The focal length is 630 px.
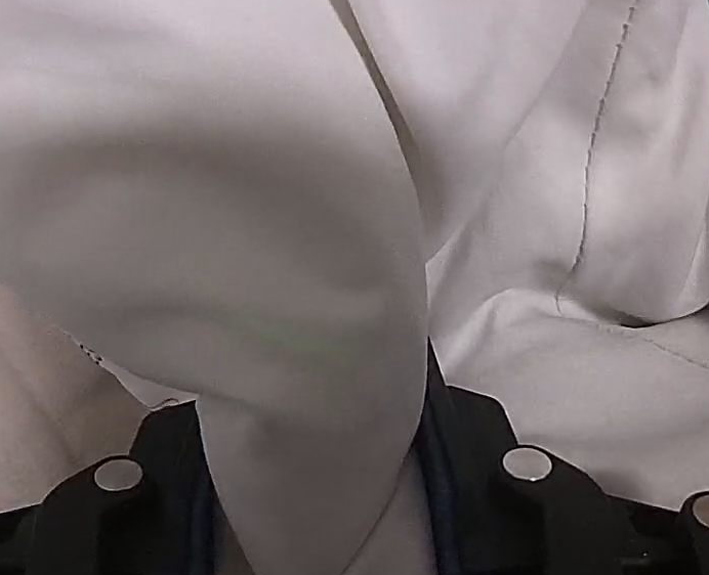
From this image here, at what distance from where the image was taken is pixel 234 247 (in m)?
0.072

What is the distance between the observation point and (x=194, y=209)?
0.070m

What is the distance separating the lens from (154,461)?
0.080m

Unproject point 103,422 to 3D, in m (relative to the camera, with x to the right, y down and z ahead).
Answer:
(-0.092, 0.052, 0.218)

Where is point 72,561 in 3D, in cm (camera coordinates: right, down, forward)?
(-3.1, 3.2, 6.1)

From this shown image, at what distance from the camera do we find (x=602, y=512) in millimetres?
70

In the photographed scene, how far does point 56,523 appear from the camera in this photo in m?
0.067

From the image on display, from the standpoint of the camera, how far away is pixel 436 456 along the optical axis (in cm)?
8.4

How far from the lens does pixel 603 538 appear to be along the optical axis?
6.5cm

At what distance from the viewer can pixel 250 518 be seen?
0.081m

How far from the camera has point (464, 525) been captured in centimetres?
7.4
